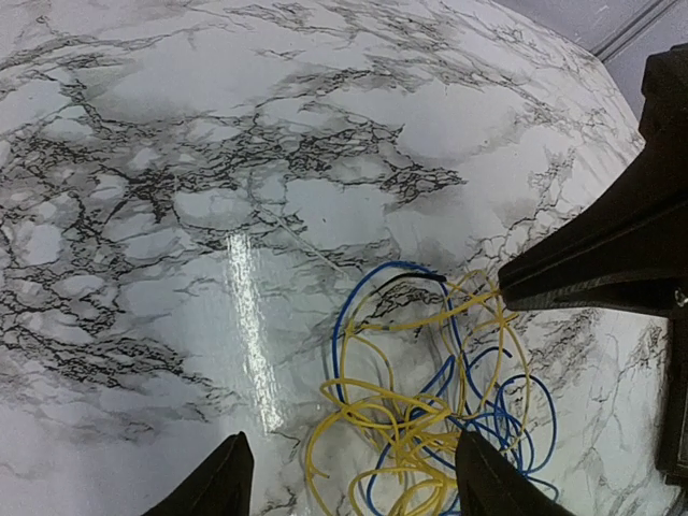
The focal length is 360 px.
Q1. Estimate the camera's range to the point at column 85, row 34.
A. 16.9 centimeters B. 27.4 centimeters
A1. A.

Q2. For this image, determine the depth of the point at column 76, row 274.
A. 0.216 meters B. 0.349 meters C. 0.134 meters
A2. C.

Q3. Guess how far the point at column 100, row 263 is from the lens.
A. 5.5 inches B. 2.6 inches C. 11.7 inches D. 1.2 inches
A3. A.

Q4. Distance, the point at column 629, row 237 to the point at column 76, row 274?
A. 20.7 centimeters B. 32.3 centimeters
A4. A.

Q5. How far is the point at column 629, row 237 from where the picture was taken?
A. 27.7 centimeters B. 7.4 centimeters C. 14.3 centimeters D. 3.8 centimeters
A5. B.

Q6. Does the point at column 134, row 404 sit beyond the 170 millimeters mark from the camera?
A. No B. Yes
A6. A.

